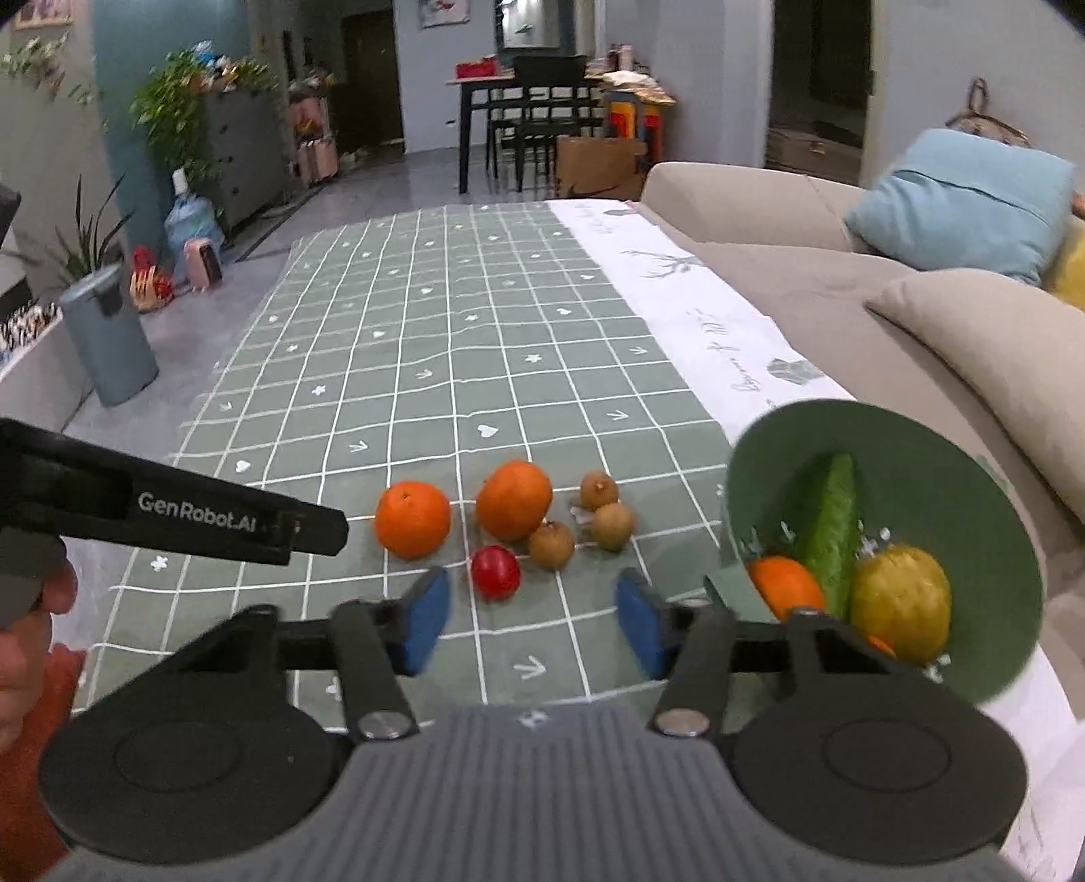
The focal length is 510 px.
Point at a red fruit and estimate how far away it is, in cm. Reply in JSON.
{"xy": [496, 572], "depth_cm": 25.9}
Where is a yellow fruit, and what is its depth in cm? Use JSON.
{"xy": [900, 601], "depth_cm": 19.0}
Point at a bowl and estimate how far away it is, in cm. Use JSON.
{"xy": [950, 462], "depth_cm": 23.4}
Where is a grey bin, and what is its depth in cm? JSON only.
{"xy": [109, 340], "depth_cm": 109.1}
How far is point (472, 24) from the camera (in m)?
3.333
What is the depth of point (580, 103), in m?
2.511
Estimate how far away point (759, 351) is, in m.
0.464
